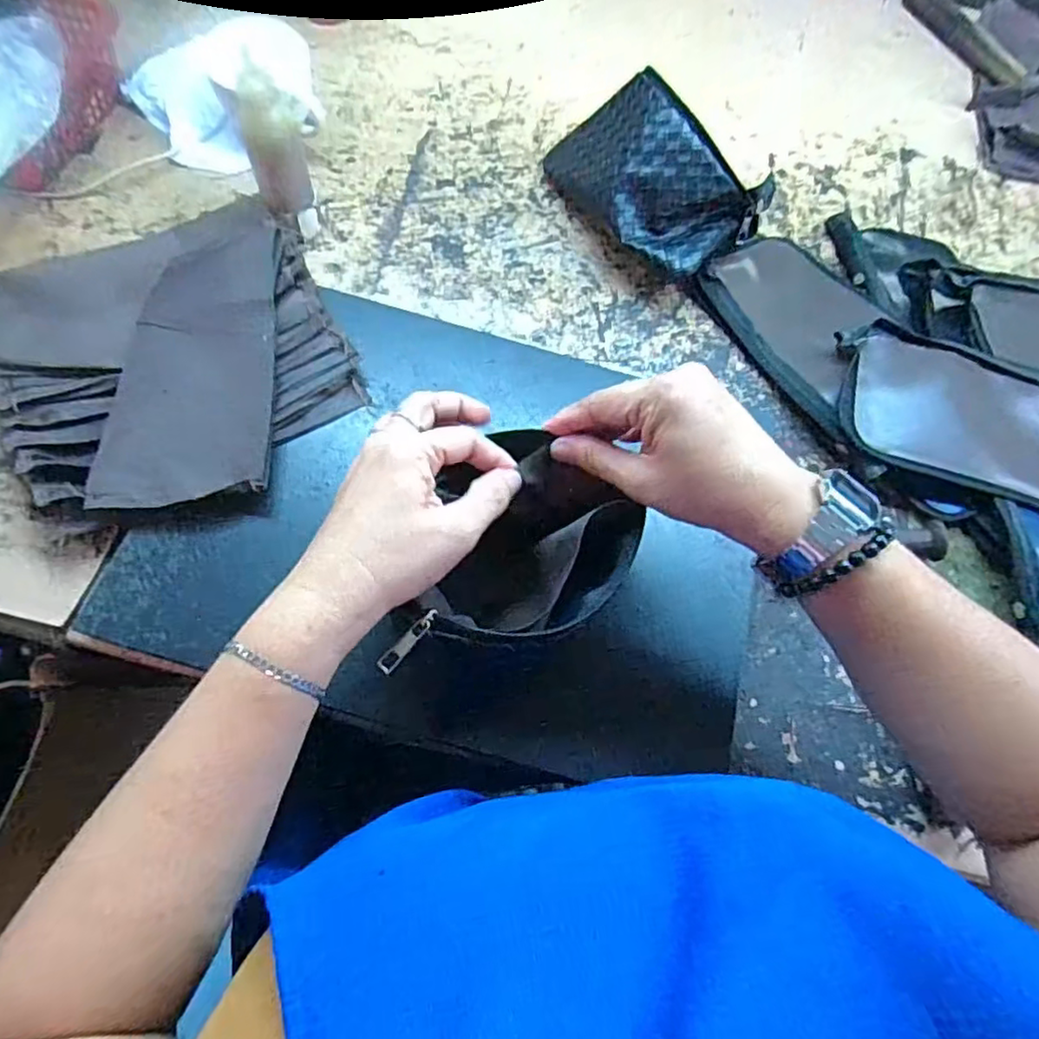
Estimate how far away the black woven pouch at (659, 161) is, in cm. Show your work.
Edge pixels: (589, 118), (734, 249)
True size ≈ 16.6 cm
Size in the image = √((734 - 589)² + (249 - 118)²) = 195 px
Focal length ≈ 640 px
Depth = focal length × true size / size in the image = 640 × 16.6 / 195 = 54.5 cm
